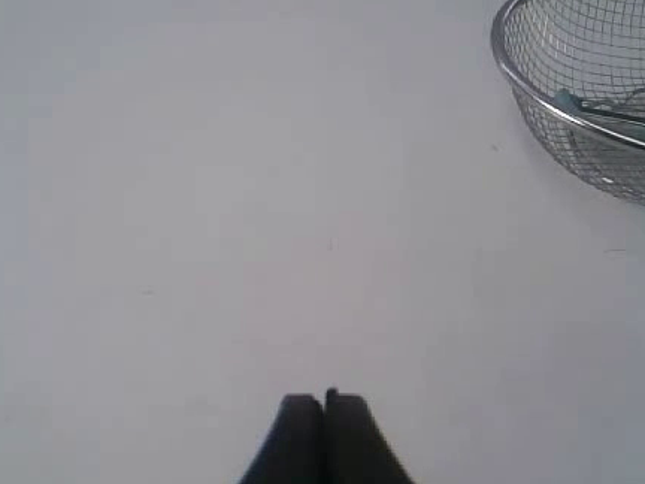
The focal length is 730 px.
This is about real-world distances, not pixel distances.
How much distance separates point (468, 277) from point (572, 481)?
0.347 feet

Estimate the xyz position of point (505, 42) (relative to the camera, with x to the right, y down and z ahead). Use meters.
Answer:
(0.096, -0.105, 0.391)

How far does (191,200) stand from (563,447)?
21.3 cm

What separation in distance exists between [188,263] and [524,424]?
6.43 inches

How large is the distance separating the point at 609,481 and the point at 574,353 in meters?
0.058

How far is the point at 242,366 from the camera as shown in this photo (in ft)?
0.960

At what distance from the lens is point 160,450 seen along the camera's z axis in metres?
0.262

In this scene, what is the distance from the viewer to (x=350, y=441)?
3.88 inches

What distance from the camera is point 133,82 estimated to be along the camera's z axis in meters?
0.476

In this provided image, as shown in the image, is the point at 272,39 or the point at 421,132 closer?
the point at 421,132

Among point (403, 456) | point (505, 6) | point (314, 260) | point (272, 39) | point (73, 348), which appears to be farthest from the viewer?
point (272, 39)

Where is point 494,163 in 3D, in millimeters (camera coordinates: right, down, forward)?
(94, -43, 405)

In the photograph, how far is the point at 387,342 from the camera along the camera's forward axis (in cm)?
30.3

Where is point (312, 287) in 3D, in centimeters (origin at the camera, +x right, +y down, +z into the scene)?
(-0.4, 2.0, 32.9)

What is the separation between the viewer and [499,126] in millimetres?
435

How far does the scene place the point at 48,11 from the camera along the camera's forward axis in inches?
22.18

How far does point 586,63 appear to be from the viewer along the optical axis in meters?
0.436

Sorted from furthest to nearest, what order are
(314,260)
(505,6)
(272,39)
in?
(272,39), (505,6), (314,260)

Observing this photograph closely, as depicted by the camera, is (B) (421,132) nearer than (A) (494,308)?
No

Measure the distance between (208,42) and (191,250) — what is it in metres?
0.227

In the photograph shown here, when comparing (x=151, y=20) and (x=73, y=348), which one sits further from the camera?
(x=151, y=20)

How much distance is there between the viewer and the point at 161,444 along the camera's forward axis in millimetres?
264
